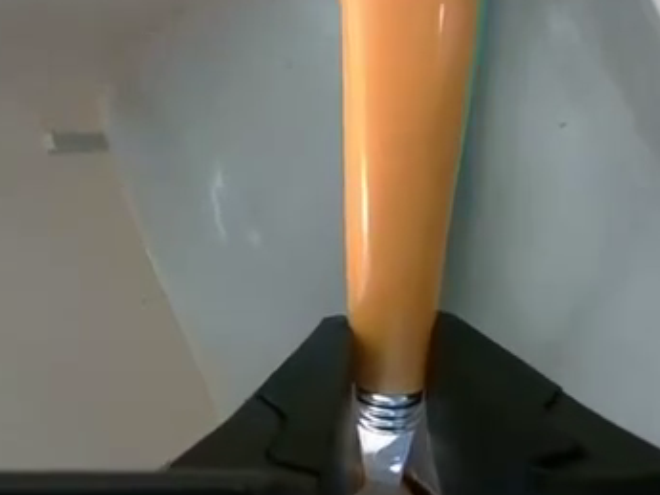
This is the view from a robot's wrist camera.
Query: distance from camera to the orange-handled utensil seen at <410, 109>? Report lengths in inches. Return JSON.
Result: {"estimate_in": 3.1}
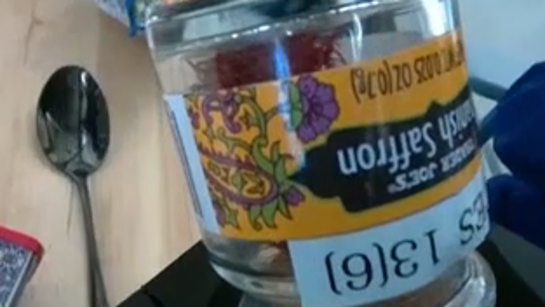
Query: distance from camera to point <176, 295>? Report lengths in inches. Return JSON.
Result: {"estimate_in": 2.9}
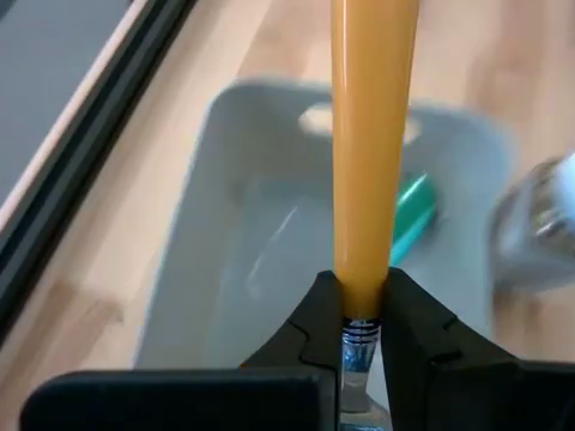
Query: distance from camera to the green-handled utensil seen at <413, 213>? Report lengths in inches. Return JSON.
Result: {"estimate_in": 8.5}
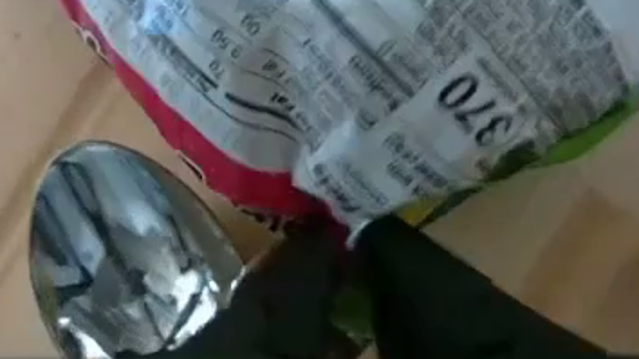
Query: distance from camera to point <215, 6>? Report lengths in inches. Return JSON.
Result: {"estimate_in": 2.9}
